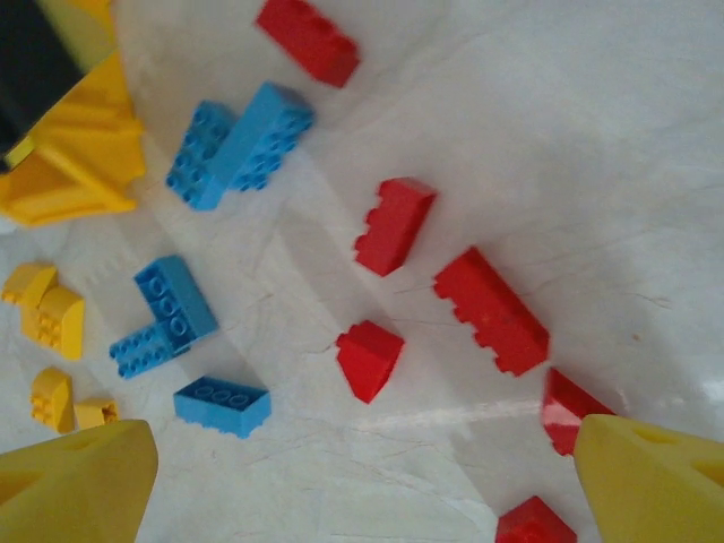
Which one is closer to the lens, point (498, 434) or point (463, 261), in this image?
point (463, 261)
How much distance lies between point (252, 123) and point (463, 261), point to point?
0.135 m
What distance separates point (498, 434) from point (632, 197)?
0.147 m
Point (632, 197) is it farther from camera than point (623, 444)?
yes
